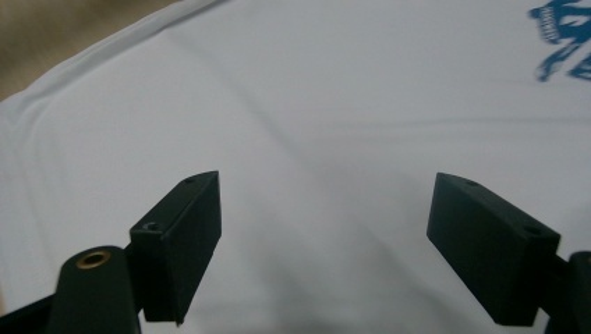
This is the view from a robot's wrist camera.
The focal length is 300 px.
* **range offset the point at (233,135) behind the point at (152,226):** 10.4 cm
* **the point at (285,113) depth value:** 17.3 cm
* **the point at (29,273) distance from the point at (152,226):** 13.1 cm
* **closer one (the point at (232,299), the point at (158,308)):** the point at (158,308)
